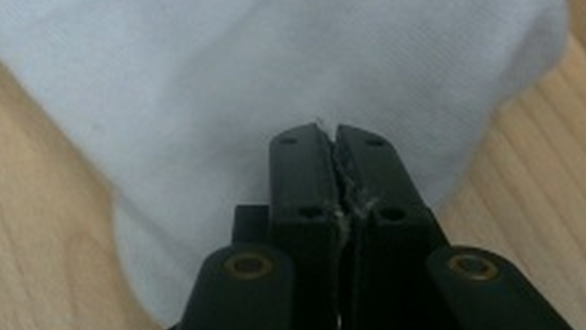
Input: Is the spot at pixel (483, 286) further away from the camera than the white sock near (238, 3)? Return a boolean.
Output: false
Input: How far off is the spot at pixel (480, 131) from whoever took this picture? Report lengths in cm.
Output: 12.5
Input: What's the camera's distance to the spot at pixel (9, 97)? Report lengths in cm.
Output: 11.0
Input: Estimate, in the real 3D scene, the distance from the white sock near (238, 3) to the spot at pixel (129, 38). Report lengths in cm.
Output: 3.2
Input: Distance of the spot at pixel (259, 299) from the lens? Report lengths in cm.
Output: 6.6
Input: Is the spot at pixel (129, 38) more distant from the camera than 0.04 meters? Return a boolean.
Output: true
